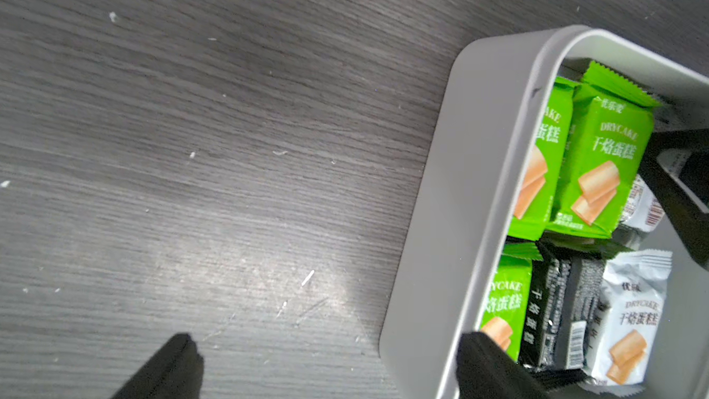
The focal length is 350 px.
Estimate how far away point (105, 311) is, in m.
0.154
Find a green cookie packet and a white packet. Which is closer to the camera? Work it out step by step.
Green cookie packet: at (503, 316), depth ~ 17.1 cm
White packet: at (633, 286), depth ~ 20.3 cm
Depths: 17.1 < 20.3
Closer to the camera: green cookie packet
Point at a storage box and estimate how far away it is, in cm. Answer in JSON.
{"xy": [503, 71], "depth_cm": 14.5}
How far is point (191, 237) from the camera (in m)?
0.159
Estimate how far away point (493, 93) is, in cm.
14.8
